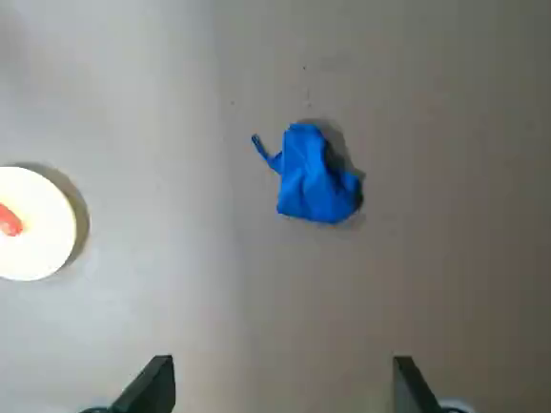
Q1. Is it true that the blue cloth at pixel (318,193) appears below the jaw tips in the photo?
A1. No.

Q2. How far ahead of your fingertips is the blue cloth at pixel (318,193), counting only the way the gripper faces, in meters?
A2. Roughly 0.405 m ahead of the tips.

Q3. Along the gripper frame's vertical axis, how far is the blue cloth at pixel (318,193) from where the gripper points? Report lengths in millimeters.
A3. Move the gripper 64 mm up.

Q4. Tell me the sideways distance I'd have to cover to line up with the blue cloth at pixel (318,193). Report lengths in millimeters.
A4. My estimate is 26 mm right.

